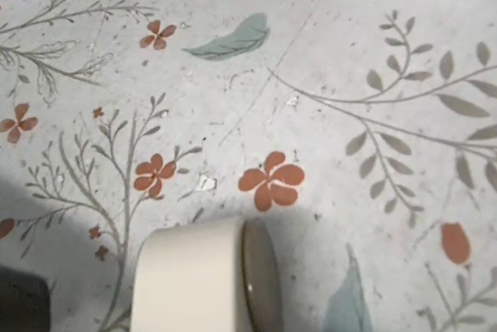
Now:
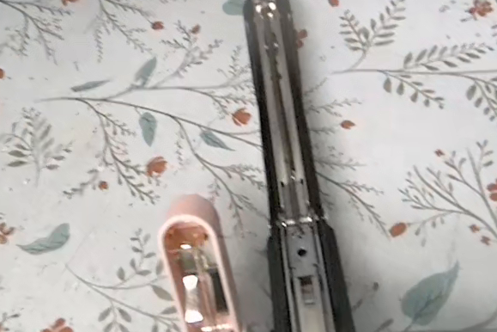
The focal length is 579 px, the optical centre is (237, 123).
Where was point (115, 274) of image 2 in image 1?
[364, 82]
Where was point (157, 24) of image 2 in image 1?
out of view
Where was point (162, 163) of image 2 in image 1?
out of view
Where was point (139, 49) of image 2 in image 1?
out of view
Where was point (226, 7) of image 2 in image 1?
out of view
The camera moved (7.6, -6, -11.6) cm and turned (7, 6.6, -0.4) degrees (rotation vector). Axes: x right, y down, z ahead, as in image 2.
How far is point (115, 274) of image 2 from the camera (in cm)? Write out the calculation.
In image 1: (364, 82)
Lens distortion: small, but non-square pixels can throw off triangulation
Depth by eye ≈ 28.3 cm
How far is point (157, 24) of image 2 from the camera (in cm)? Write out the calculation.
In image 1: out of view, so can't triangulate
Depth by eye ≈ 38.2 cm
